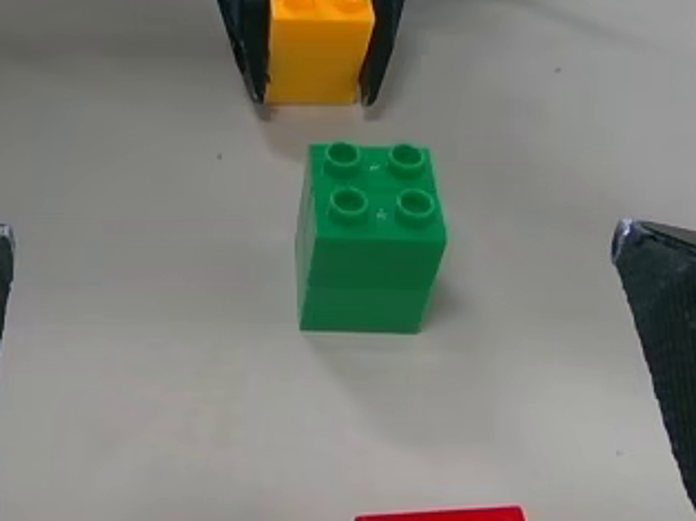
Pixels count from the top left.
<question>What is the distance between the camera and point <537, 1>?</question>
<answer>32.5 cm from the camera.</answer>
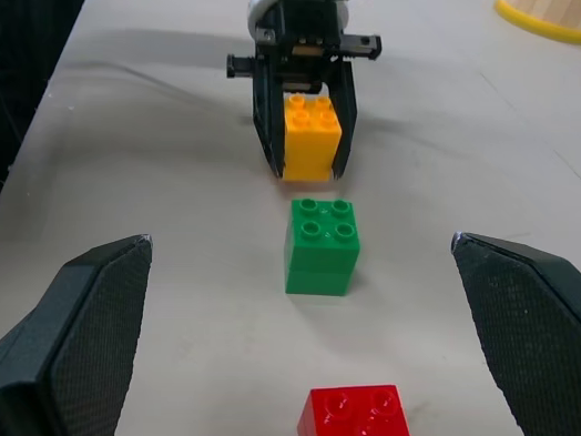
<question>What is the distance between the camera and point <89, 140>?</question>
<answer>27.9 cm from the camera.</answer>
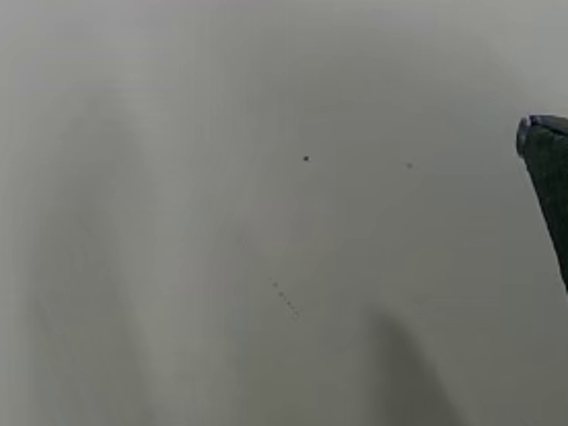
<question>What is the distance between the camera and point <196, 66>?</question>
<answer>17.3 cm from the camera.</answer>
